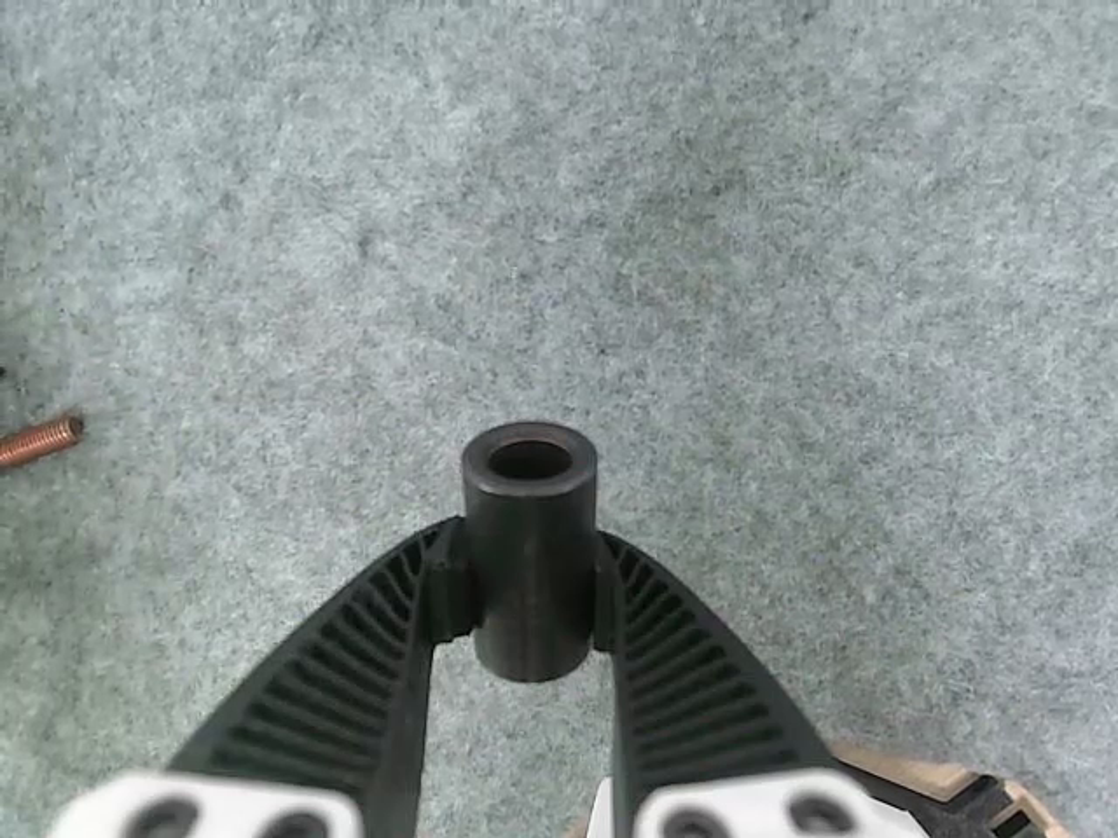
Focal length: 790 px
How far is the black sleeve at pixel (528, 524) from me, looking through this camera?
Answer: about 0.111 m
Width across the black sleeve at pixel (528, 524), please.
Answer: about 0.019 m
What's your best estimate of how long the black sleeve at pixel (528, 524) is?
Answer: about 0.043 m
